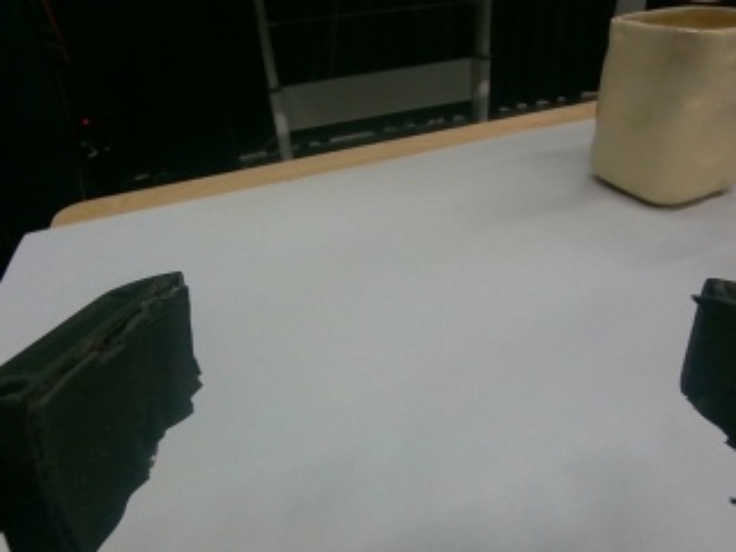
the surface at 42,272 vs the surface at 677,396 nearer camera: the surface at 677,396
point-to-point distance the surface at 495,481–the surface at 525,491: 1.1 cm
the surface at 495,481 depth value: 17.8 cm
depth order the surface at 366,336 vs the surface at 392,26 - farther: the surface at 392,26
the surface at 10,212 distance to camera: 125.0 cm
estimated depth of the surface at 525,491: 17.4 cm
